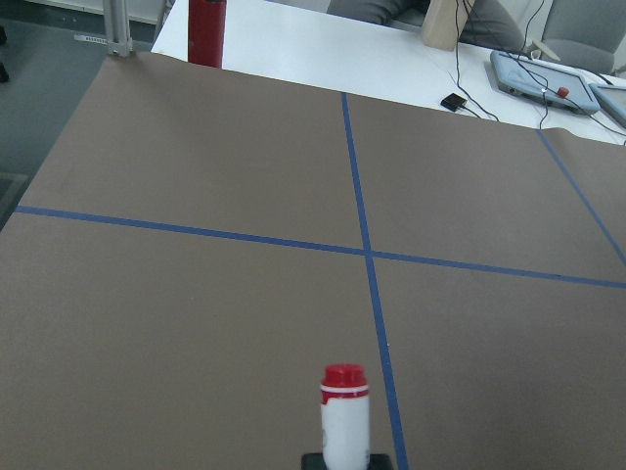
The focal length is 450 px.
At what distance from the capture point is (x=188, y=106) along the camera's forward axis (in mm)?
696

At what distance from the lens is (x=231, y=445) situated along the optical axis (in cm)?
37.7

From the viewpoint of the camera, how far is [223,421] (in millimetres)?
389

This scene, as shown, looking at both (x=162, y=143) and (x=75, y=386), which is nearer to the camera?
(x=75, y=386)

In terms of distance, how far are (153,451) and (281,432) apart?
0.105 metres

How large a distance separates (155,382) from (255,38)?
98.6 centimetres

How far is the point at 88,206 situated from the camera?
1.701ft

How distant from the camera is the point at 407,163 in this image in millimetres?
721

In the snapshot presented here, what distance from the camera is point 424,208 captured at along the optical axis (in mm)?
652

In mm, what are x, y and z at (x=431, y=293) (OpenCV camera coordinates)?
(142, 67, 543)

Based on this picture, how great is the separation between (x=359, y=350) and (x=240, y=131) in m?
0.381

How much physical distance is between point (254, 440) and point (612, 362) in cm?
42.7

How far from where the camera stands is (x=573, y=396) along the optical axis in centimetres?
48.6

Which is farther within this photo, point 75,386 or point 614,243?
point 614,243

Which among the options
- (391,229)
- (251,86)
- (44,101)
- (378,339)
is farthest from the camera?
(44,101)

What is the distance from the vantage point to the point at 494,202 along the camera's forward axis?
700mm

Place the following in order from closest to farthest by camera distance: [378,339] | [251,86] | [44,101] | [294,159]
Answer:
[378,339] < [294,159] < [251,86] < [44,101]

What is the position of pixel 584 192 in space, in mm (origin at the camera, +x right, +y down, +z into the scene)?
(465, -76, 776)

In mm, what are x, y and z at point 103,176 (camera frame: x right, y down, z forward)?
(-256, -74, 555)

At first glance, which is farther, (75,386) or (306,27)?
(306,27)

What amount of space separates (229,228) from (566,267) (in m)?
0.464

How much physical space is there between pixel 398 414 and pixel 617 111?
134.5 centimetres

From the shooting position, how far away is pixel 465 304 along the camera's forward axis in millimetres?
543
